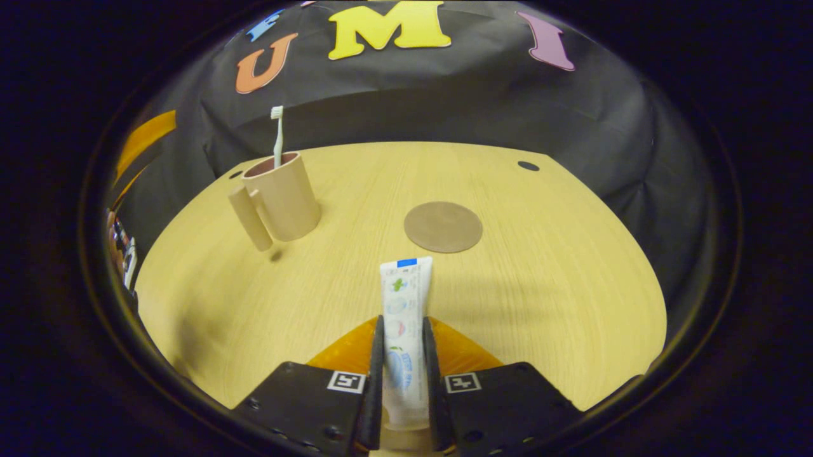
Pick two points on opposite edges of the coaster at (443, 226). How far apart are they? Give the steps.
True size: about 9.4 cm
Opposite edges: (403, 224), (482, 229)
Size in the image = sqrt((482 - 403)^2 + (229 - 224)^2) = 79 px
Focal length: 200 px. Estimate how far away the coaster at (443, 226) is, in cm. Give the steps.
Distance from the camera = focal length * true size / size in the image = 200 * 9.4 / 79 = 23.8 cm
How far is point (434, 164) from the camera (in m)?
0.385
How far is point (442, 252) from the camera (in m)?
0.203
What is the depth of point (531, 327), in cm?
13.1
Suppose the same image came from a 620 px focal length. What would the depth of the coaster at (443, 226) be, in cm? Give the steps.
Distance from the camera = focal length * true size / size in the image = 620 * 9.4 / 79 = 73.8 cm
